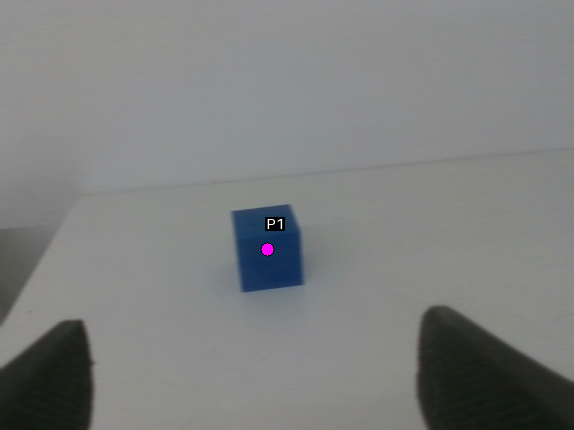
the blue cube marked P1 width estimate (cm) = 4.9
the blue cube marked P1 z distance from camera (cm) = 41.9
